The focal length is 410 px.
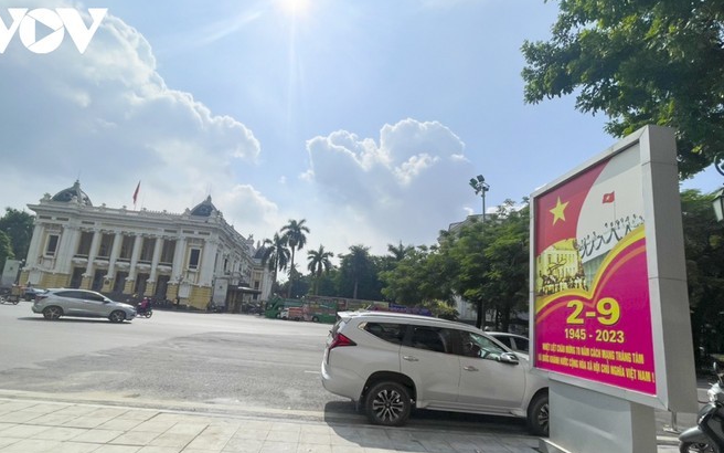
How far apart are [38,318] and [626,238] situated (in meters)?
23.4

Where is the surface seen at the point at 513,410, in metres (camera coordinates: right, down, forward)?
(2.48, 3.01, 6.82)

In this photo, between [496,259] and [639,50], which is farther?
[496,259]

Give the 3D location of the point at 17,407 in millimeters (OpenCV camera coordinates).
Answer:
(-4730, 2476, 5509)

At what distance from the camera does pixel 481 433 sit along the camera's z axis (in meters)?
6.53

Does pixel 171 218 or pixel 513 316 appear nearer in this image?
pixel 513 316

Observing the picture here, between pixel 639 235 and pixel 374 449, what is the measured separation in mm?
3911

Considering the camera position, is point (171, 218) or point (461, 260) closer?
point (461, 260)

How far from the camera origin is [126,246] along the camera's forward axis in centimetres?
6185

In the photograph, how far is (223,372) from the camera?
9524 mm

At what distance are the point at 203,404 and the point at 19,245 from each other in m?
93.7

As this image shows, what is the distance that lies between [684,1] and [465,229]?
20.7 m

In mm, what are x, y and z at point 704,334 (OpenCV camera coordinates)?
(19781, 6241, 24491)

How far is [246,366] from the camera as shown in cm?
1066

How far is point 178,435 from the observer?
195 inches

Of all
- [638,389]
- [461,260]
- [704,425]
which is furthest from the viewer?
[461,260]

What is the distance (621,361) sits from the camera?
4384mm

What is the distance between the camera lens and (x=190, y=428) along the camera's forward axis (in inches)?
208

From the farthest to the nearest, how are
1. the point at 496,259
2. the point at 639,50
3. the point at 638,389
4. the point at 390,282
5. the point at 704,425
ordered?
the point at 390,282 > the point at 496,259 > the point at 639,50 > the point at 704,425 > the point at 638,389

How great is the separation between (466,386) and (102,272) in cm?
6789

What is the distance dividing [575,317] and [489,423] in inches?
123

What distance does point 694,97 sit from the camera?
6641 millimetres

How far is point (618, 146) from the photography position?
15.8ft
